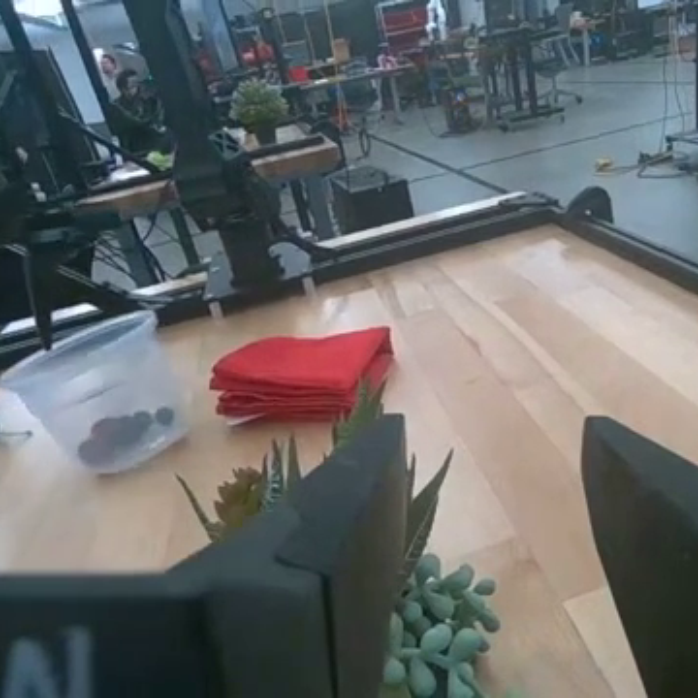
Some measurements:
Question: How long is it, the red cloth seen at (291, 377)? Use a full sentence.
Answer: Measured along its longest side, the red cloth seen at (291, 377) is about 137 mm.

